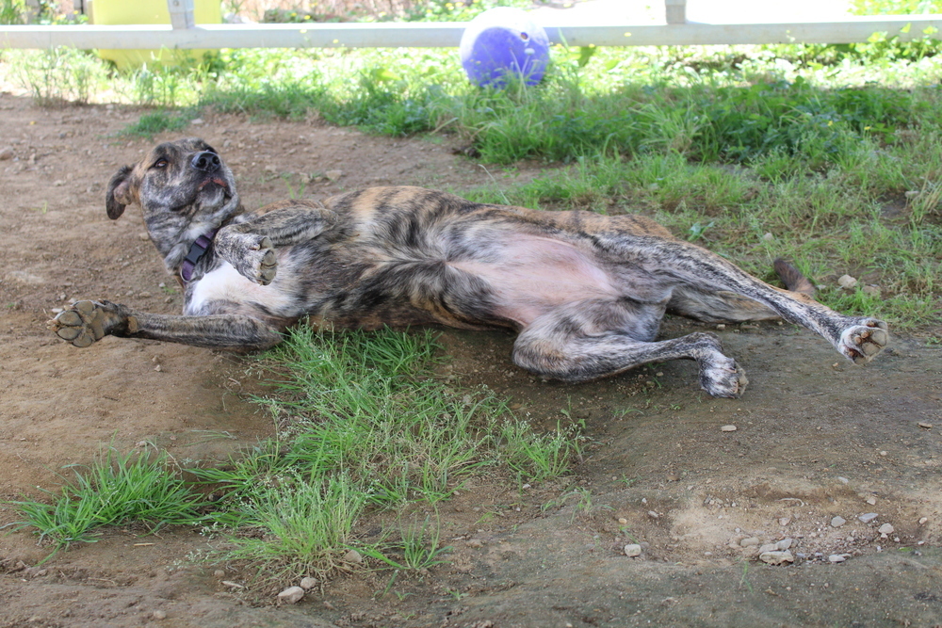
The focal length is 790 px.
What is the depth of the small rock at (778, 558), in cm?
244.3
